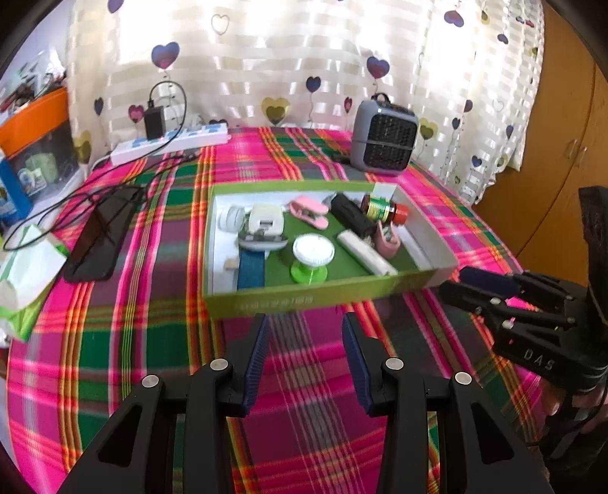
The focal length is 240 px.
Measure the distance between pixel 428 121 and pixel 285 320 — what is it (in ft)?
2.490

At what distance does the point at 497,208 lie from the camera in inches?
30.83

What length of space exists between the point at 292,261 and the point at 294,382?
111 millimetres

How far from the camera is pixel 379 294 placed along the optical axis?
20.0 cm

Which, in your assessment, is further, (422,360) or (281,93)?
(281,93)

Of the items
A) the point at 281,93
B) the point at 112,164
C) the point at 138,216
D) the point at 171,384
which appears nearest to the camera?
the point at 171,384

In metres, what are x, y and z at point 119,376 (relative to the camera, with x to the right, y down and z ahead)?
(-0.142, 0.097, 0.118)

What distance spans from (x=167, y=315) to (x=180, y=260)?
60 mm

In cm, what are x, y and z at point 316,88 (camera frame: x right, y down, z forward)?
(3.1, -38.6, 48.0)

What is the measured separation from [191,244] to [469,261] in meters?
0.346

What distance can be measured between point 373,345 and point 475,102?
3.205 ft

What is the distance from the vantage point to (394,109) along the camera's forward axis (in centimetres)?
31.4

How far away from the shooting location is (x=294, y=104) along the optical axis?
1.639 ft

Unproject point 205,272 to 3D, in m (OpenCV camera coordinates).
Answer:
(-0.074, 0.018, 0.164)

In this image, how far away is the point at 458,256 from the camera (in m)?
0.270

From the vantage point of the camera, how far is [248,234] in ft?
0.689

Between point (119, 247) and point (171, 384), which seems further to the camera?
point (119, 247)

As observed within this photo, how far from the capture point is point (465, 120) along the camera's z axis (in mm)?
656

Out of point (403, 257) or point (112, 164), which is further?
point (112, 164)

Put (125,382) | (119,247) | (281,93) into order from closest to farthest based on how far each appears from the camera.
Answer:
(125,382), (119,247), (281,93)

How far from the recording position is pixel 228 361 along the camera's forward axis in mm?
79

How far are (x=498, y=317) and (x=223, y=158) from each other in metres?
0.413

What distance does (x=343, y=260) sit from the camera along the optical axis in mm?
232
